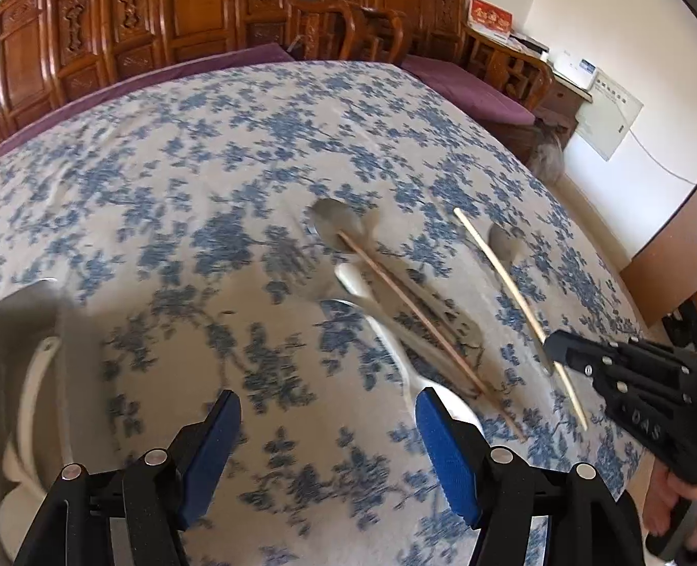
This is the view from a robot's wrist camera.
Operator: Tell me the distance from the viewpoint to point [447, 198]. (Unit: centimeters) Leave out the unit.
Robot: 30.6
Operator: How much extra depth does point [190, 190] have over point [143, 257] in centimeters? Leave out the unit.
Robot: 4.8
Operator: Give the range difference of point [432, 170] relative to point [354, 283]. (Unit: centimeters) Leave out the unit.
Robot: 11.7
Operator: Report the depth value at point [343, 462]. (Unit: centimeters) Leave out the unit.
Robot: 15.7
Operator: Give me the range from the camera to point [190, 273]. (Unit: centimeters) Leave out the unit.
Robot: 20.9
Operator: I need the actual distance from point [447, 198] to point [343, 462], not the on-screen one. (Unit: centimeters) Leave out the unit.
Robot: 26.2
